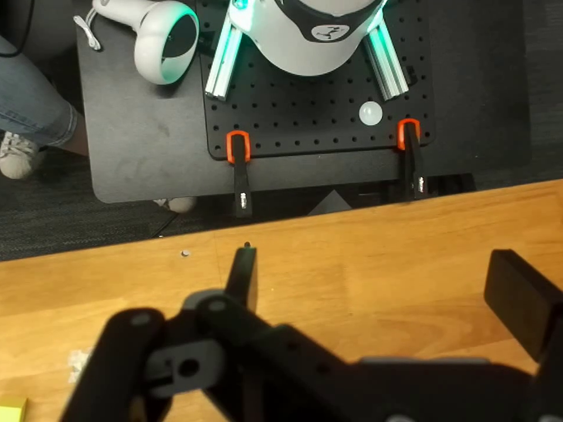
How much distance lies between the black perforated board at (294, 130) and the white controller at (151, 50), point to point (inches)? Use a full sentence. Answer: The actual distance between the black perforated board at (294, 130) and the white controller at (151, 50) is close to 7.8 in.
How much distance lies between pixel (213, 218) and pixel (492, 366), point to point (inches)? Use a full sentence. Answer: The actual distance between pixel (213, 218) and pixel (492, 366) is close to 48.8 in.
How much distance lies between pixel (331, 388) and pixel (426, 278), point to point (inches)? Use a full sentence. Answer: The actual distance between pixel (331, 388) and pixel (426, 278) is close to 22.1 in.
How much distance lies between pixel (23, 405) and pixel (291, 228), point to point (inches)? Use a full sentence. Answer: The actual distance between pixel (23, 405) and pixel (291, 228) is close to 15.3 in.
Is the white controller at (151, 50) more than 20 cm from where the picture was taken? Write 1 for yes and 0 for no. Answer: 1
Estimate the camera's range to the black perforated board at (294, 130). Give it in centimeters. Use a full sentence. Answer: From the viewpoint of this photo, the black perforated board at (294, 130) is 57.3 cm away.
